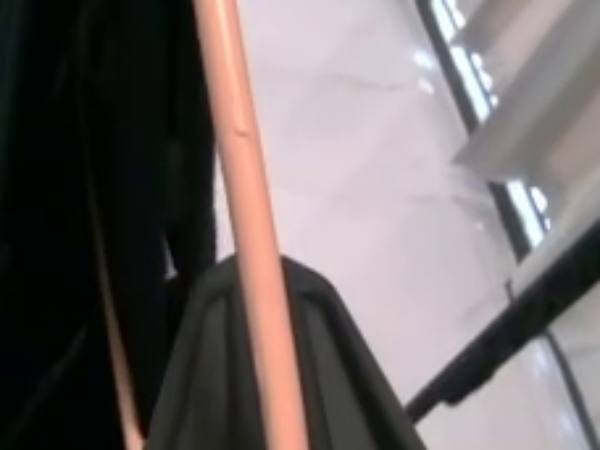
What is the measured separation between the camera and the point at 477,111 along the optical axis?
2364mm

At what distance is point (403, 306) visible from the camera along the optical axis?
5.923ft

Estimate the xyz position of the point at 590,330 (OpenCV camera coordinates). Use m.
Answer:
(0.611, 0.229, 1.893)

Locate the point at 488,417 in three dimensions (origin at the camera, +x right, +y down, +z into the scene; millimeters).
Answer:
(365, 382, 1713)

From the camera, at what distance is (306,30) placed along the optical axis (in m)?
2.43

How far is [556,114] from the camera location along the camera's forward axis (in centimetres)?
208.4

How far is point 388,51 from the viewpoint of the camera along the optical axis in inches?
99.76

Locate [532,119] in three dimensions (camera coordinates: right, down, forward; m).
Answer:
(0.537, -0.241, 2.123)

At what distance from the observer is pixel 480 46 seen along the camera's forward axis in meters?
2.50

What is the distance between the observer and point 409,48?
260.1 cm

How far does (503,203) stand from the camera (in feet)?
7.19

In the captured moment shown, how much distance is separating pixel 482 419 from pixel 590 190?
0.52 metres

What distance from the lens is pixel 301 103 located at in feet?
7.09
